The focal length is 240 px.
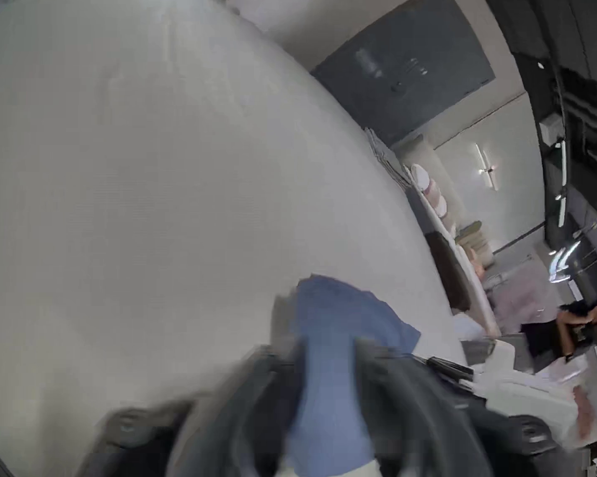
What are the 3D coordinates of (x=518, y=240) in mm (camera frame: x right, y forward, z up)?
(5091, 3942, -57)

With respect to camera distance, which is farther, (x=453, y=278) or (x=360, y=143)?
(x=453, y=278)

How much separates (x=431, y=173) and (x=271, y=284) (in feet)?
11.013

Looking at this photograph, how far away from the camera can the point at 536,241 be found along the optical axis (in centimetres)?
389.5

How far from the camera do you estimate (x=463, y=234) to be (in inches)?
150.52

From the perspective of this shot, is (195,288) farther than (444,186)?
No

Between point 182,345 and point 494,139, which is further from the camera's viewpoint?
point 494,139

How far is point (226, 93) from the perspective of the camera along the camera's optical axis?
1.066 feet

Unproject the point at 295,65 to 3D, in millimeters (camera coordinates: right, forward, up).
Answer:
(-43, 887, 769)

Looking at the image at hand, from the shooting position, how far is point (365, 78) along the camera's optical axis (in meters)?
2.268

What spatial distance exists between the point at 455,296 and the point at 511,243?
4563mm

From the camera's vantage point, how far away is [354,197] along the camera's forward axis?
1.622 feet

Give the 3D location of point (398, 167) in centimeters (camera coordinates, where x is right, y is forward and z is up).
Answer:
(53.8, 118.7, 39.7)

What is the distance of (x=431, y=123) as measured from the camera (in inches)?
100.58

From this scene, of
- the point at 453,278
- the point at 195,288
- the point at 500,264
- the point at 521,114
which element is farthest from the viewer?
the point at 500,264

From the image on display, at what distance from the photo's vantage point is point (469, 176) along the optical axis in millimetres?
3034

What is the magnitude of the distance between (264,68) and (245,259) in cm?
57.9

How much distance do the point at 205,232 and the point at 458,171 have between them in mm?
3926

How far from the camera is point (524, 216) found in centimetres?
346.1

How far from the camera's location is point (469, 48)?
5.622 ft

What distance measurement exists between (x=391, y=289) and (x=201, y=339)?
34.9cm

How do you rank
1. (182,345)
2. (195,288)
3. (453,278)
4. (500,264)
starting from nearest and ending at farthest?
(182,345)
(195,288)
(453,278)
(500,264)

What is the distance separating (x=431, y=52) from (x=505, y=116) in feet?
5.000
